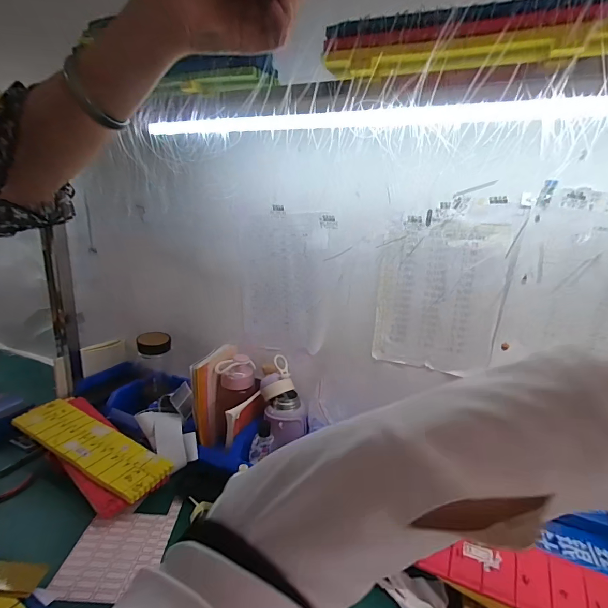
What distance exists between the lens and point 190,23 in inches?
12.32

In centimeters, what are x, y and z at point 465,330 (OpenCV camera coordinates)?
(28.9, 4.8, 67.0)

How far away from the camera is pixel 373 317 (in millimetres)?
731

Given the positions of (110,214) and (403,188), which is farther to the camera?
(110,214)

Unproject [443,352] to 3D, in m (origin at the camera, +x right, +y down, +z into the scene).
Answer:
(0.257, 0.090, 0.690)

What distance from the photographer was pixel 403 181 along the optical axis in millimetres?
664

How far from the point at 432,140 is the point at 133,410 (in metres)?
0.831

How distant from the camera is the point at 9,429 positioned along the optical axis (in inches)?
32.40

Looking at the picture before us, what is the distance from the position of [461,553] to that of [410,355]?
31.7cm

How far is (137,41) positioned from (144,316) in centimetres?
68.5

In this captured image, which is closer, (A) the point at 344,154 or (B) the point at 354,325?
(A) the point at 344,154

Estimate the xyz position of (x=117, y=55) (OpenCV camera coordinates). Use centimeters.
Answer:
(-17.7, -23.6, 35.6)

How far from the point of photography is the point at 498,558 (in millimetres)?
513

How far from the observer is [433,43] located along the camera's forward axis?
1.518 feet

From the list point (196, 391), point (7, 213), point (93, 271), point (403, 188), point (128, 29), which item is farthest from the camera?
point (93, 271)

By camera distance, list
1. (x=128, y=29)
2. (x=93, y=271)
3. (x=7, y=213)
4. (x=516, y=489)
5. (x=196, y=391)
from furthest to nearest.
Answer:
1. (x=93, y=271)
2. (x=196, y=391)
3. (x=7, y=213)
4. (x=128, y=29)
5. (x=516, y=489)

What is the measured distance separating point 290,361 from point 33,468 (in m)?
0.566

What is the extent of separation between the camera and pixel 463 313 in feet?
2.191

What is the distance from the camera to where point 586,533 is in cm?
57.5

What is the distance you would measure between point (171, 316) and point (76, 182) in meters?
0.437

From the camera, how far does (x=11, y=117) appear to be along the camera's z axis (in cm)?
35.8

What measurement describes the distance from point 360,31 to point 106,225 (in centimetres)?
86.2

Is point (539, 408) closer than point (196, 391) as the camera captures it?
Yes
